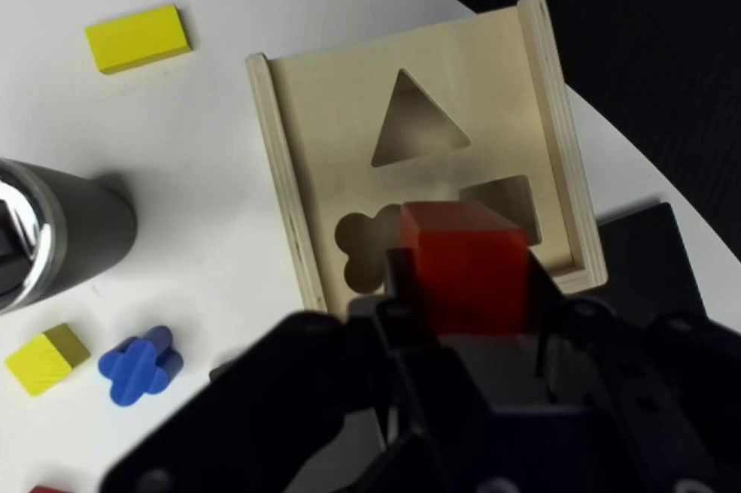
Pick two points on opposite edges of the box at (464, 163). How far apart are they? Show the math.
Actual size ≈ 14.0 cm
Edges: (280, 207), (577, 137)
Size in pixels = √((577 − 280)² + (207 − 137)²) = 305 px
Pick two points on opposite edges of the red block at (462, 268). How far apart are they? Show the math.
Actual size ≈ 3.1 cm
Edges: (414, 268), (529, 268)
Size in pixels = 529 − 414 = 115 px
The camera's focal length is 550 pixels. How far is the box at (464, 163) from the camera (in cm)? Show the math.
Distance = focal length × actual size ÷ size in pixels = 550 × 14.0 ÷ 305 = 25.2 cm
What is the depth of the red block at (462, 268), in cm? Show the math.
Distance = focal length × actual size ÷ size in pixels = 550 × 3.1 ÷ 115 = 14.8 cm
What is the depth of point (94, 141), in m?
0.37
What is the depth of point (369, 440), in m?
0.38
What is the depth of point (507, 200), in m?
0.26
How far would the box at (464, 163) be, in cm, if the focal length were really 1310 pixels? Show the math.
Distance = focal length × actual size ÷ size in pixels = 1310 × 14.0 ÷ 305 = 60.1 cm
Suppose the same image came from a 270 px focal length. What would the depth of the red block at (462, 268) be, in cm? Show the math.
Distance = focal length × actual size ÷ size in pixels = 270 × 3.1 ÷ 115 = 7.3 cm
